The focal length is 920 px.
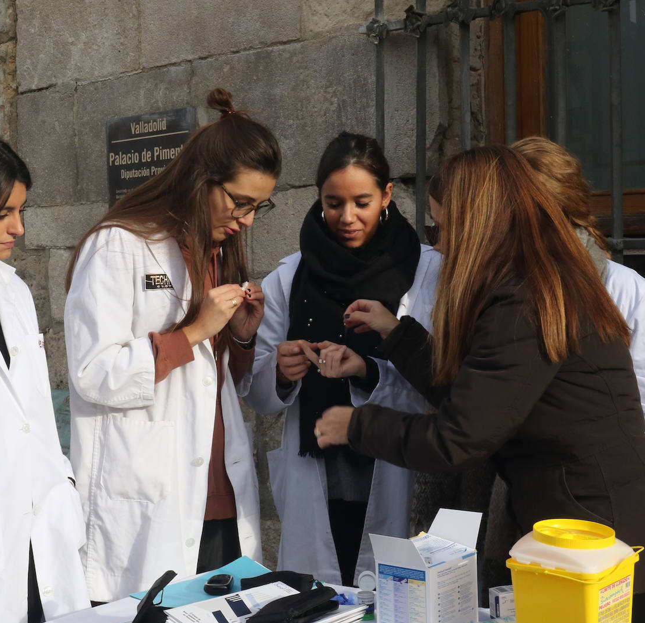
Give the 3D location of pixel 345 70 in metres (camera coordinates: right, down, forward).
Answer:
(0.09, -0.95, 3.64)

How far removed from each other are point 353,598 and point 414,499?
84 centimetres

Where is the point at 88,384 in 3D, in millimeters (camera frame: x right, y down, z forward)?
(-629, 195, 2469)

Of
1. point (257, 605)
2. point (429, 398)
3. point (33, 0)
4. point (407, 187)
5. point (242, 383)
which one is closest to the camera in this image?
point (257, 605)

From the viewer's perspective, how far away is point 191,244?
261cm

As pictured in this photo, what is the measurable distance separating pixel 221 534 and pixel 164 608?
3.04 ft

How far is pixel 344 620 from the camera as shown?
5.60 ft

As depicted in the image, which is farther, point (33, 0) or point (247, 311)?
point (33, 0)

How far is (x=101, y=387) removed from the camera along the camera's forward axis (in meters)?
2.47

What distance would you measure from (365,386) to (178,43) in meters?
2.14

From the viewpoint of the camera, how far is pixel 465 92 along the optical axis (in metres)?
3.33

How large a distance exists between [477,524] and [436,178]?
2.96 feet

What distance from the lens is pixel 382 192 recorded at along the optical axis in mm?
2867

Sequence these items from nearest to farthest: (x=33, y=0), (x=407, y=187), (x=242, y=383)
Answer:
(x=242, y=383)
(x=407, y=187)
(x=33, y=0)

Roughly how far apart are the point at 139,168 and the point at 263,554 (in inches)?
72.4

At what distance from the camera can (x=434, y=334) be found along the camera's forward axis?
6.89ft

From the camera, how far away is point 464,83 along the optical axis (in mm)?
3323

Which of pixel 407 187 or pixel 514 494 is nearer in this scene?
pixel 514 494

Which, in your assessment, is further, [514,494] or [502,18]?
[502,18]

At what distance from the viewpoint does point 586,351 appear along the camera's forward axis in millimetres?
1908

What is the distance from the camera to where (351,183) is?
2782mm

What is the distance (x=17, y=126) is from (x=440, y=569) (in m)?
3.92

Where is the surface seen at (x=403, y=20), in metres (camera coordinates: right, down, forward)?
(0.30, -1.07, 3.42)
